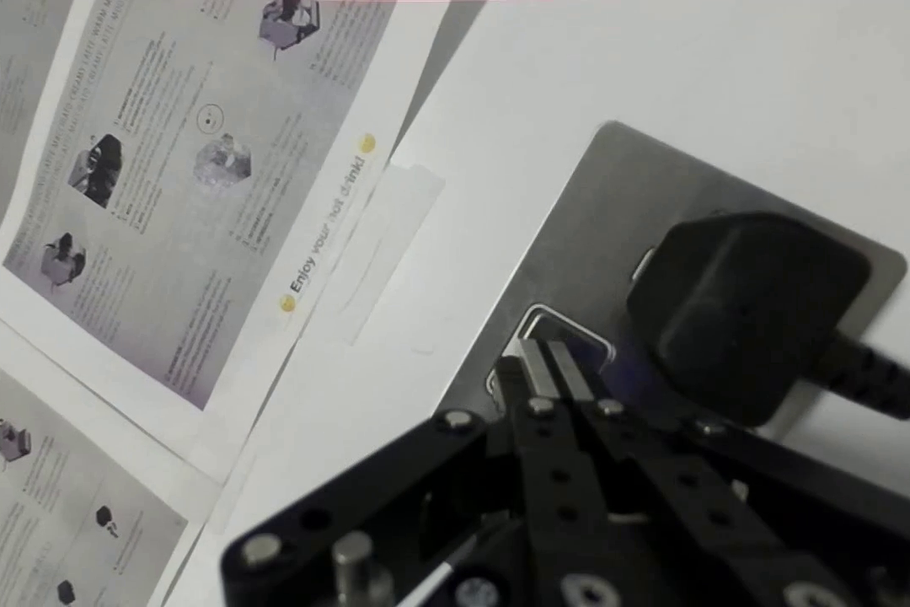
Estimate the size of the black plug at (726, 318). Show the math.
Physical span ≈ 4.8 cm
Edges: (679, 392), (792, 218)
Span in pixels = √((792 - 679)² + (392 - 218)²) = 207 px
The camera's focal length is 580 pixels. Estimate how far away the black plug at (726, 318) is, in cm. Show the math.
Depth = focal length · physical span / span in pixels = 580 · 4.8 / 207 = 13.4 cm
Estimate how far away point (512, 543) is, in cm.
8.2
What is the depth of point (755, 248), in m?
0.137
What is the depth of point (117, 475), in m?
0.237
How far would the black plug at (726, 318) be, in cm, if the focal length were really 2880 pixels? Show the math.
Depth = focal length · physical span / span in pixels = 2880 · 4.8 / 207 = 66.8 cm
